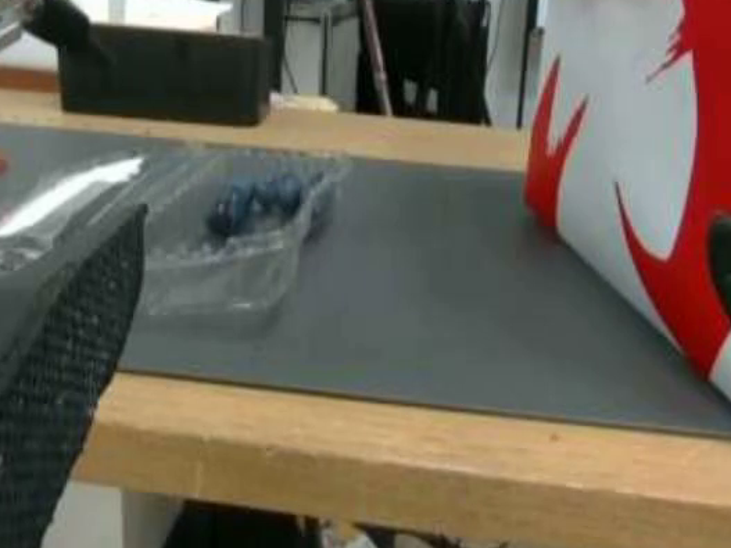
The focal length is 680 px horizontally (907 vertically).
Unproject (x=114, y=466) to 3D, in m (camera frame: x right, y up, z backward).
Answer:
(-0.094, -0.054, -0.259)

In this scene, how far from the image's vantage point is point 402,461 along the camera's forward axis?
24.6cm

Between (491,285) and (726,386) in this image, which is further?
(491,285)

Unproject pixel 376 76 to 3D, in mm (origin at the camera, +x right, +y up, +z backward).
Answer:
(46, 576, -2586)

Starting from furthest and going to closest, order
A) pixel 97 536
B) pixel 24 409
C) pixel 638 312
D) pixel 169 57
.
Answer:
1. pixel 97 536
2. pixel 169 57
3. pixel 638 312
4. pixel 24 409

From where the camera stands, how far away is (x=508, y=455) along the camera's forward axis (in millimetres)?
253

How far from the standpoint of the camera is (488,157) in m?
0.709

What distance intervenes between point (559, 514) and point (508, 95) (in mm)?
2589

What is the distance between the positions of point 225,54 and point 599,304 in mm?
485

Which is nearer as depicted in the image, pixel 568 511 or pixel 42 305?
pixel 42 305

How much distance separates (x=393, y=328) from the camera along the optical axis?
338 mm

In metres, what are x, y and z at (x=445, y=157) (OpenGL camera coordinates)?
(0.084, 0.091, -0.690)

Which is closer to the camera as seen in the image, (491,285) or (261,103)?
(491,285)

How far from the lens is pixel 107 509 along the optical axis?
108.6cm

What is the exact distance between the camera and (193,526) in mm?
1321

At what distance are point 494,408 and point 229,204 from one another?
0.228 metres

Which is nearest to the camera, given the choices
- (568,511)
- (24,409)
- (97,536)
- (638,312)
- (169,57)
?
(24,409)

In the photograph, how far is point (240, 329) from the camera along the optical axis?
1.068 ft

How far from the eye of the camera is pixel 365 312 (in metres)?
0.350

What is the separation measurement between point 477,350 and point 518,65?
2.509 metres

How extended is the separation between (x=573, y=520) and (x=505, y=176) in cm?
41.7

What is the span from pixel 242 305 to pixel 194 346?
0.135ft

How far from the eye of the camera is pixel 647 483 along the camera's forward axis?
0.242 meters
